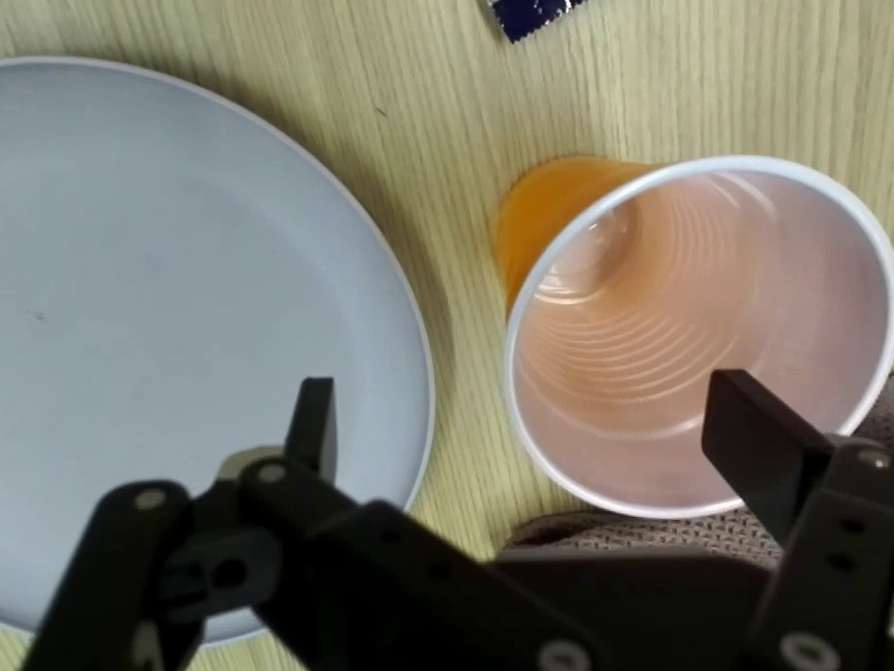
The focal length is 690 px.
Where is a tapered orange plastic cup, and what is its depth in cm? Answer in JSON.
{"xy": [669, 317], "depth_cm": 24.6}
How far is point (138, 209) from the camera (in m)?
0.265
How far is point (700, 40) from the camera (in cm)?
24.4
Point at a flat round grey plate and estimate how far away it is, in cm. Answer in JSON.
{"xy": [93, 309], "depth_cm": 28.1}
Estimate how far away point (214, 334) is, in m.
0.286
